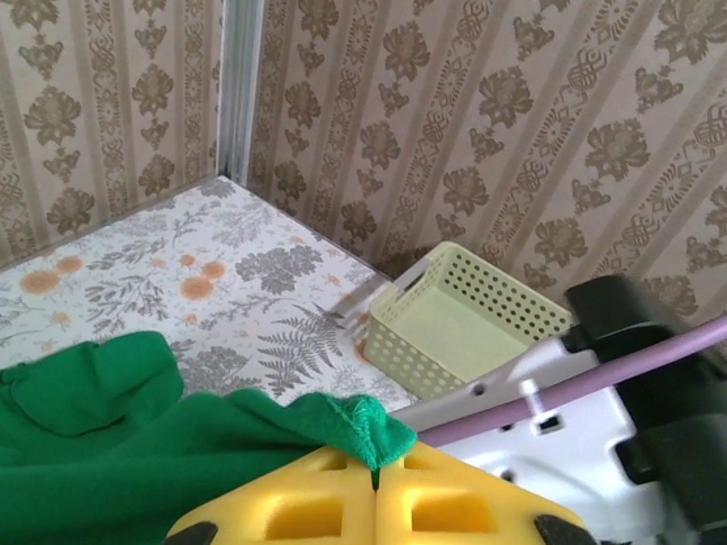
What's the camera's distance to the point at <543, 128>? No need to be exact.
The range from the camera to the point at <543, 128> is 588mm.
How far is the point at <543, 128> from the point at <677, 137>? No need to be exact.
From the point at <543, 128> to the point at <677, 137> it is 138mm.
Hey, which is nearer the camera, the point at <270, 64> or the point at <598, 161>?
Of the point at <270, 64> and the point at <598, 161>, the lower depth value goes to the point at <598, 161>.
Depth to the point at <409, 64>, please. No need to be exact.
From the lens, the point at <409, 64> is about 642mm away.
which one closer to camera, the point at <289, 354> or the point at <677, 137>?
For the point at <289, 354> versus the point at <677, 137>, closer to the camera is the point at <677, 137>.
